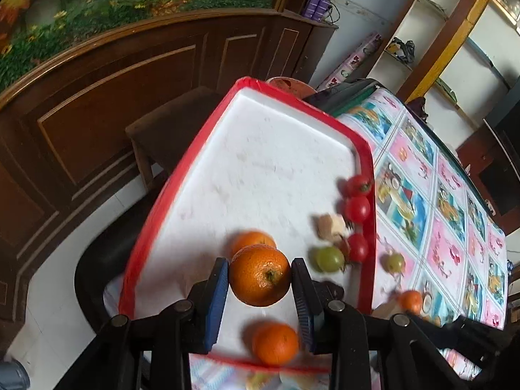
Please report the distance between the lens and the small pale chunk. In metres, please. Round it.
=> 0.20
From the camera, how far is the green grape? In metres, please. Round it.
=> 0.19
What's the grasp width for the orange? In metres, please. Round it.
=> 0.03
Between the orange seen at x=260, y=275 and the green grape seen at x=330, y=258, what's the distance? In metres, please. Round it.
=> 0.10
